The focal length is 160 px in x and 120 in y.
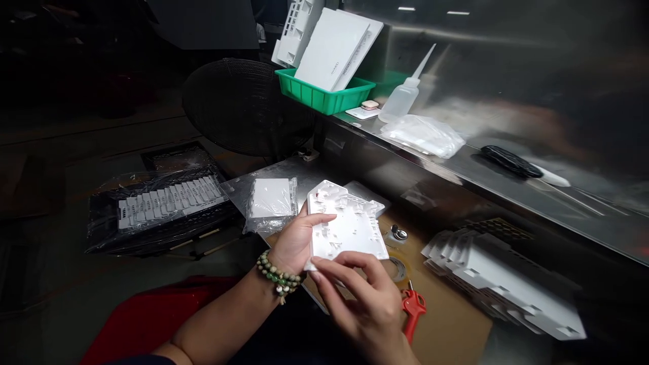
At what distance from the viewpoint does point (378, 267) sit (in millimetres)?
168

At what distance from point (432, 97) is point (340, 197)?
16.44 inches

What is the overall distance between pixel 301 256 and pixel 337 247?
0.231ft

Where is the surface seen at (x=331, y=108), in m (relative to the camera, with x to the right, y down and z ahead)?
(0.025, -0.264, 0.417)

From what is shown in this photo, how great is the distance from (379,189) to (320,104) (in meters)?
0.529

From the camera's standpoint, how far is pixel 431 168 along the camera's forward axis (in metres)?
0.333

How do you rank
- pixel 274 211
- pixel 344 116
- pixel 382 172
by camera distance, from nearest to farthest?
pixel 344 116 < pixel 274 211 < pixel 382 172

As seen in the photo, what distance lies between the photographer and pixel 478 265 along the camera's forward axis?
0.396 meters

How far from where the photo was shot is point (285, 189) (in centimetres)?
65.3

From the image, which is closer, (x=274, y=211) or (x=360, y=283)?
(x=360, y=283)

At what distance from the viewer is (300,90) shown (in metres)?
0.436

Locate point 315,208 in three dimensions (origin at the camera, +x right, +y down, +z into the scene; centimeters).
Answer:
(-1.1, 5.2, 25.4)

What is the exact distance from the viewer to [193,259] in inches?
44.97

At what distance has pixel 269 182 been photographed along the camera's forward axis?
663 millimetres

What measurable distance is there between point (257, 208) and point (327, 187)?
39.0 centimetres

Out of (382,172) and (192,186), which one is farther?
(192,186)

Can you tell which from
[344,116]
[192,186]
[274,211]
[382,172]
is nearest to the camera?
[344,116]

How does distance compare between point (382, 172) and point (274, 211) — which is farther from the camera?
point (382, 172)

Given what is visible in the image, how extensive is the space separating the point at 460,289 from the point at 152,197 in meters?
1.486

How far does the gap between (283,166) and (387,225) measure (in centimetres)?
61.0

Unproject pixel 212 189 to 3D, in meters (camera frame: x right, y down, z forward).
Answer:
(-0.663, 0.045, 0.957)

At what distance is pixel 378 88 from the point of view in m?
0.476

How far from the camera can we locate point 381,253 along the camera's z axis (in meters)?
0.334
